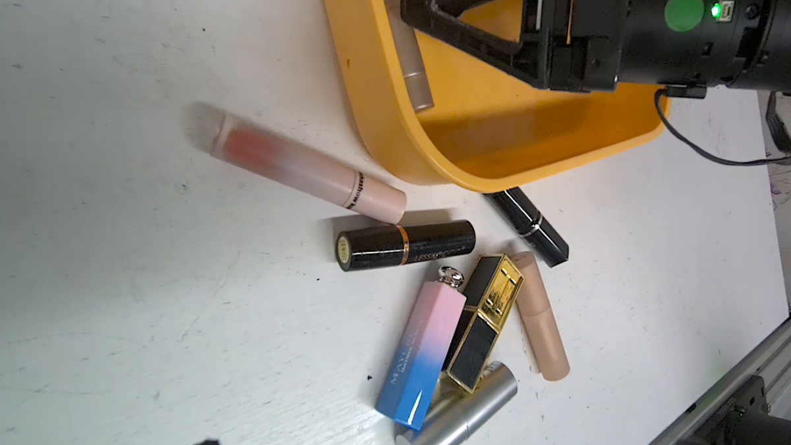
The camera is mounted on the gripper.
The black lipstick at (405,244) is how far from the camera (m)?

The camera is 0.228 metres from the black lipstick at (405,244).

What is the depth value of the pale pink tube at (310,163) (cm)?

Close to 20.3 centimetres.

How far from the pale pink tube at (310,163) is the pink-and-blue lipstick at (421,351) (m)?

approx 0.103 metres

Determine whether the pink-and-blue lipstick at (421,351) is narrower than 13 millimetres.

no

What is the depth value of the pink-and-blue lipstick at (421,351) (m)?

About 0.228 metres.

